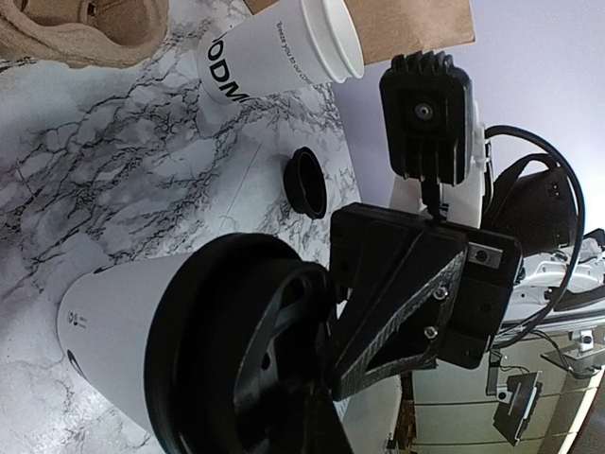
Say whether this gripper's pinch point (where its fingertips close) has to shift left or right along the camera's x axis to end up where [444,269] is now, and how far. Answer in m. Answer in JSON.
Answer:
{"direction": "right", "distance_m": 0.053}

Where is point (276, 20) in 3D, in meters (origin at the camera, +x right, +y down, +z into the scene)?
(-0.023, -0.154, 0.196)

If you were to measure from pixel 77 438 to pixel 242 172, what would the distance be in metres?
0.25

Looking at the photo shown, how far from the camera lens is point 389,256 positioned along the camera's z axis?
126 millimetres

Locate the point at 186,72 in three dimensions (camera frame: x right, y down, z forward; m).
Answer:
(-0.101, -0.133, 0.229)

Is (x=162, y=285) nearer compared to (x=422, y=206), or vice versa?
(x=162, y=285)

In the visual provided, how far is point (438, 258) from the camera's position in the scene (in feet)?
0.40

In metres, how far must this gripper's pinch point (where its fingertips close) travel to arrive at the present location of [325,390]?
0.009

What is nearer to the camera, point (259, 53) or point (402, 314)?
point (402, 314)

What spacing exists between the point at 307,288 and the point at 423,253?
5.4 centimetres

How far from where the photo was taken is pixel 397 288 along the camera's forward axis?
0.373 ft

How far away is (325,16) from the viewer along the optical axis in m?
0.18

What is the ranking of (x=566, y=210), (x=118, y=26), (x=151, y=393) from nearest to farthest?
(x=151, y=393) → (x=118, y=26) → (x=566, y=210)

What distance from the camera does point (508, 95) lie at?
533mm

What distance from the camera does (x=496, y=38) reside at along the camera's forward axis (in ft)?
1.62

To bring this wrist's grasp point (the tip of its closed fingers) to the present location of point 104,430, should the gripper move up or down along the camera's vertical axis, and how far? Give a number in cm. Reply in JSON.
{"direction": "down", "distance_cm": 5.7}

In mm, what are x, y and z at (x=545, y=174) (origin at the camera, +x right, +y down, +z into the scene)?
(159, -39, 171)

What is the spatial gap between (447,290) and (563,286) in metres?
0.09

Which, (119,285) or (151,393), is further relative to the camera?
(119,285)

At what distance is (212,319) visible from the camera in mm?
76

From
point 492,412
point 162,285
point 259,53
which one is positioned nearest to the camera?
point 162,285

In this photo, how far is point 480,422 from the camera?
2.83 m

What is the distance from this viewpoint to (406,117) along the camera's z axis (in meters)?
0.12

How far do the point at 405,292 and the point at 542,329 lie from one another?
84.7 centimetres

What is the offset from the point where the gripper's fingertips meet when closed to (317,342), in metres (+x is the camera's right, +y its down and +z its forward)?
(0.002, -0.015, 0.014)

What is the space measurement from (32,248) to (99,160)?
6.6 centimetres

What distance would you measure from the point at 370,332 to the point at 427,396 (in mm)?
3601
